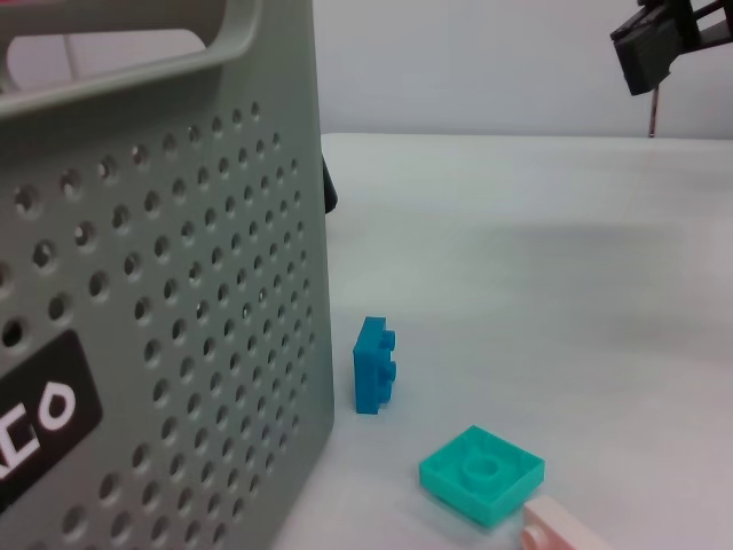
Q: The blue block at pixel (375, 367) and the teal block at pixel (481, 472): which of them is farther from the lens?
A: the blue block
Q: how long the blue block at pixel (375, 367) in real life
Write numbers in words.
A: four centimetres
